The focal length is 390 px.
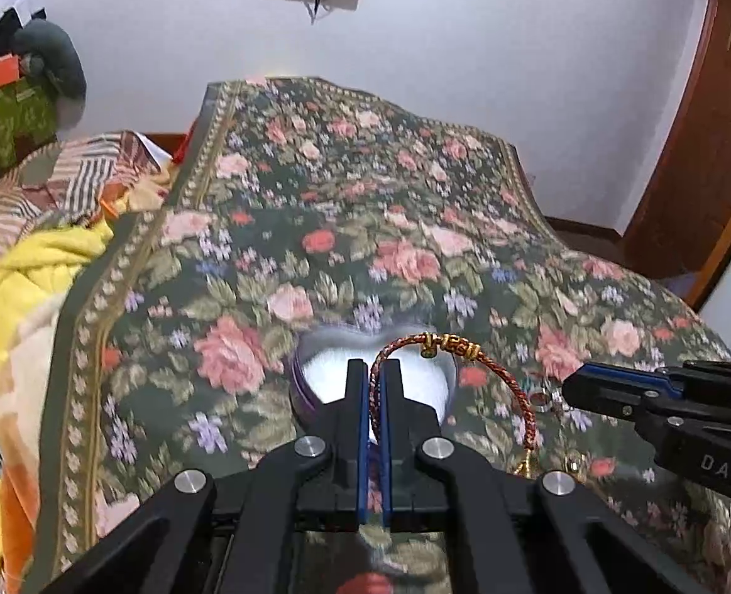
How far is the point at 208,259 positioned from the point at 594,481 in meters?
0.35

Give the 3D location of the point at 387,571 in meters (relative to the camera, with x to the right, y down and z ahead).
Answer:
(0.009, 0.132, 0.151)

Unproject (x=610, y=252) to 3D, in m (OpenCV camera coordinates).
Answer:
(1.481, -0.252, 1.990)

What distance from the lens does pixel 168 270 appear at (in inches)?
11.06

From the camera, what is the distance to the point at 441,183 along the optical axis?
2.366 feet

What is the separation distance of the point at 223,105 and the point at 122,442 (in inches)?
24.09

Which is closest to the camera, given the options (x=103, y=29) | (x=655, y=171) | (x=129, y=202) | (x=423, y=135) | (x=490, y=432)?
(x=490, y=432)

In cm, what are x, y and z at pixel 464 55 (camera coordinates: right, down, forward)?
(40.7, -100.3, 134.4)

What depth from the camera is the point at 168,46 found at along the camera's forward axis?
1.12 meters

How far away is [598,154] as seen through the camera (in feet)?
5.72

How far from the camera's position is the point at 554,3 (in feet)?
3.87

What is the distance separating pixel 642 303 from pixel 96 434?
47.9 cm

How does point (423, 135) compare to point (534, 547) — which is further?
point (423, 135)

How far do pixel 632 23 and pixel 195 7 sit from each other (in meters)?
2.03

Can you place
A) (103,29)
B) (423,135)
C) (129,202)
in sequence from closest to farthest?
1. (129,202)
2. (423,135)
3. (103,29)

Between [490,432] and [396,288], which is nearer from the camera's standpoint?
[490,432]

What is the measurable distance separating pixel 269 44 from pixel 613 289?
1.44 meters

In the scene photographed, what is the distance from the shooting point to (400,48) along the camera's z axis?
4.268ft

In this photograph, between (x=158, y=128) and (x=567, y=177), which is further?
(x=567, y=177)

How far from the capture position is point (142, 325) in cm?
23.9

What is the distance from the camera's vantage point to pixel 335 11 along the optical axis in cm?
116.3

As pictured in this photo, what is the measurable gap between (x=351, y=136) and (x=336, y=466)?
74.6 cm

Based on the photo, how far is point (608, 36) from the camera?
4.198ft
